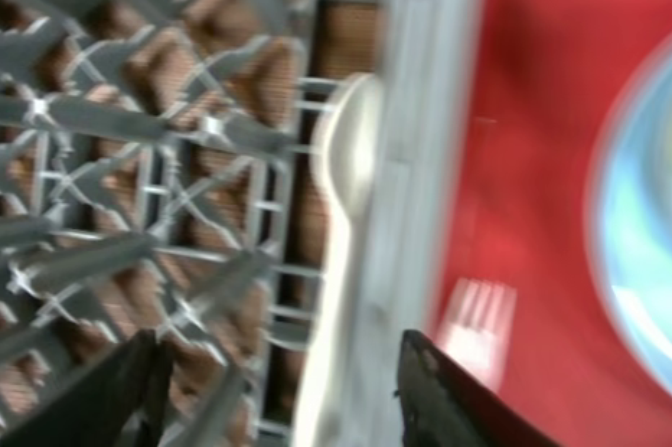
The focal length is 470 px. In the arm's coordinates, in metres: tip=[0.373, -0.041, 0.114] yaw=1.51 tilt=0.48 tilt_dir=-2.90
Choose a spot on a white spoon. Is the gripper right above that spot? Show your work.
White spoon: pixel (348, 130)
Going straight down, the gripper lands at: (319, 268)
Error right in the picture ≈ 0.013 m
Error up in the picture ≈ 0.056 m
Picture right, in the arm's axes = (cos(yaw), sin(yaw)) = (cos(1.51), sin(1.51)) = (0.061, 0.998)
Picture up, in the arm's axes = (-sin(yaw), cos(yaw)) = (-0.998, 0.061)
Move = error right * picture right + error up * picture up = 0.013 * (0.061, 0.998) + 0.056 * (-0.998, 0.061) = (-0.055, 0.016) m
Goal = tip + move = (0.373, -0.041) + (-0.055, 0.016) = (0.318, -0.025) m
Distance to move = sqrt((-0.055)^2 + 0.016^2) = 0.057 m
Lined up (within 0.02 m)? 0.057 >= 0.02, so no
